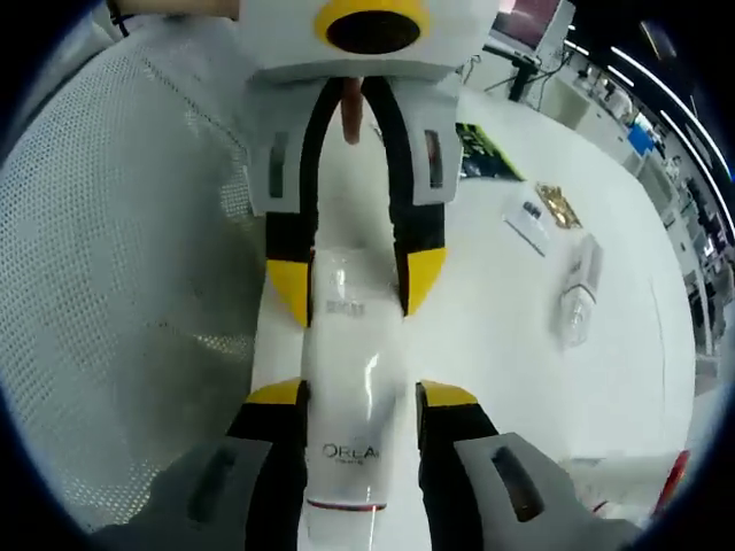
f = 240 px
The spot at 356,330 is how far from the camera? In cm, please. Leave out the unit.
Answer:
12.6
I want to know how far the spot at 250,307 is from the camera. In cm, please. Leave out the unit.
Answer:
16.0
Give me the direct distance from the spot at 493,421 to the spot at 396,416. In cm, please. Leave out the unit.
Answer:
7.9
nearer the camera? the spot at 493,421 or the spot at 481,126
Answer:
spot at 493,421
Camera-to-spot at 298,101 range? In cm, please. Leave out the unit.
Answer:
7.5
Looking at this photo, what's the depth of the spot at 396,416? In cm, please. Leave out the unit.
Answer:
10.5
